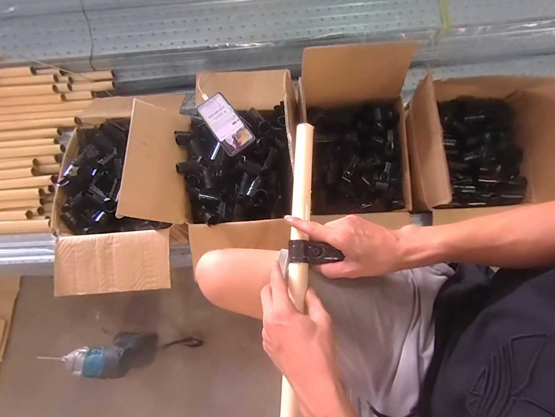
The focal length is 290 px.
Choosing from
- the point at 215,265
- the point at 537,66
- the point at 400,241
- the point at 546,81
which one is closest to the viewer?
the point at 400,241

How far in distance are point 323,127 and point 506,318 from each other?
1.848 feet

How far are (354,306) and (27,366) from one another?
3.254 feet

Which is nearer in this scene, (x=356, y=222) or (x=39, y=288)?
(x=356, y=222)

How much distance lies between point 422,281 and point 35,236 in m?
0.955

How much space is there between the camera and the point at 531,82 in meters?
0.730

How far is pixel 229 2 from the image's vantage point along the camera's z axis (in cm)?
91.7

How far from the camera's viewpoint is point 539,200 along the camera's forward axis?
74.2cm

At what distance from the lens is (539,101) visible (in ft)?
2.362

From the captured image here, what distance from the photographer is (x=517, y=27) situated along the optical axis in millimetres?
917

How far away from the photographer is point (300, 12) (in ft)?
3.033

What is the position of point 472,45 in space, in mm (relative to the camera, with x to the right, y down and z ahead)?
(659, -550, 983)

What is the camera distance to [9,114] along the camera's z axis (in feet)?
2.914

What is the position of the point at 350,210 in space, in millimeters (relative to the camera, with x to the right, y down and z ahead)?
(194, 5, 770)

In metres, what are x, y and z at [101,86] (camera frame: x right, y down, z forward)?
(-0.569, -0.394, 0.940)

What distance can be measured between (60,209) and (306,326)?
0.696 meters

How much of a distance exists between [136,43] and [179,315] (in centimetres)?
83.7

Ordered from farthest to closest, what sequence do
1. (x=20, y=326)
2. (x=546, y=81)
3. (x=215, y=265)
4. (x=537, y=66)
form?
1. (x=537, y=66)
2. (x=20, y=326)
3. (x=546, y=81)
4. (x=215, y=265)

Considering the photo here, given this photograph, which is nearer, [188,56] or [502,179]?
[502,179]

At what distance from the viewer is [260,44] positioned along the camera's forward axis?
905mm

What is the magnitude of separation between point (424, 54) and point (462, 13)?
150 millimetres

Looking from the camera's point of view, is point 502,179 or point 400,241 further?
point 502,179

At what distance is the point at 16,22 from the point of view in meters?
0.895
